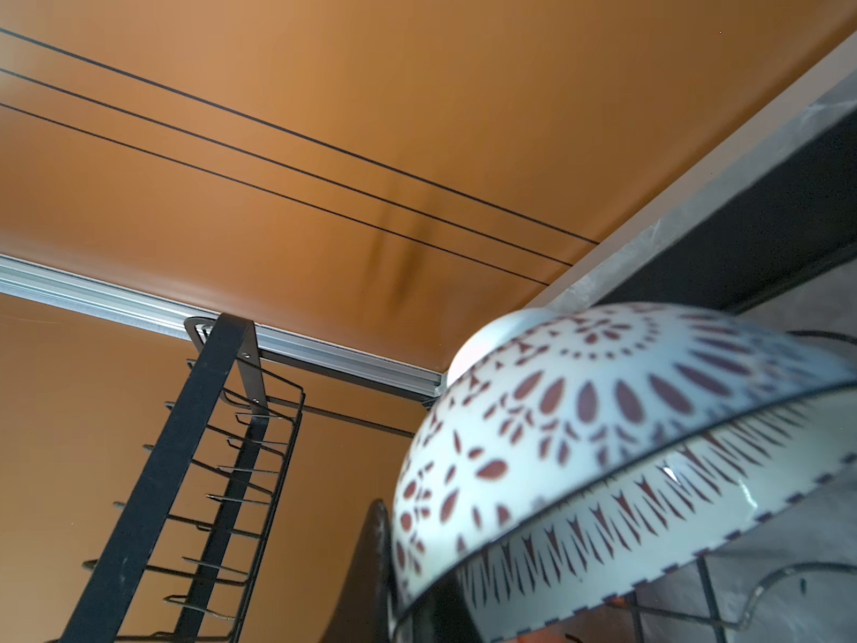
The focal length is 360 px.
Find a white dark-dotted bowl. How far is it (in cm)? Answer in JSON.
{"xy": [644, 425], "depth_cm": 4.9}
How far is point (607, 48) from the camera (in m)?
0.200
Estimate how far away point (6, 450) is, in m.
0.496
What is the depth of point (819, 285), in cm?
13.0
